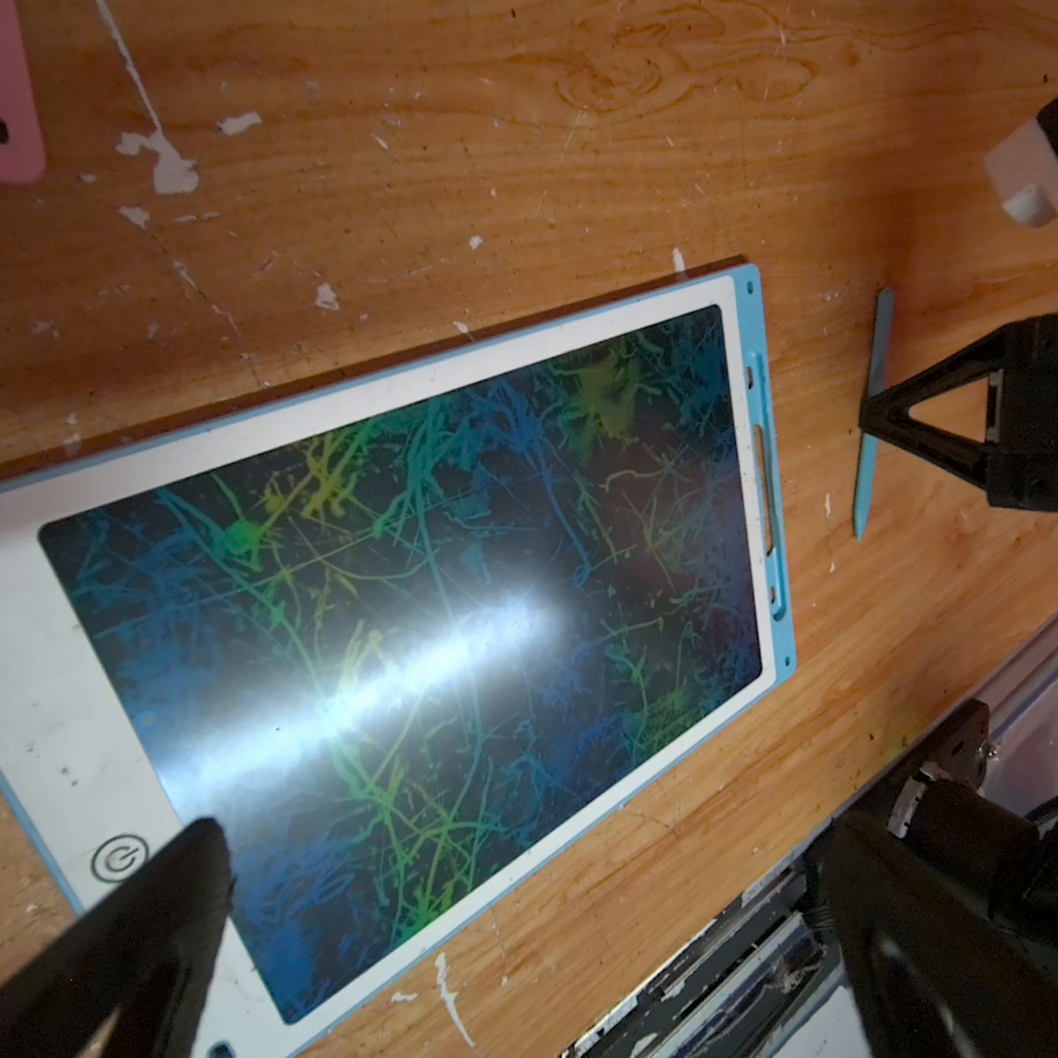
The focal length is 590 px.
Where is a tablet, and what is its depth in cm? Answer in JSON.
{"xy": [375, 622], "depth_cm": 18.8}
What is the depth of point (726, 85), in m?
0.228
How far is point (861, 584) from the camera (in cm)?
33.3
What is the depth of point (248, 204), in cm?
15.5
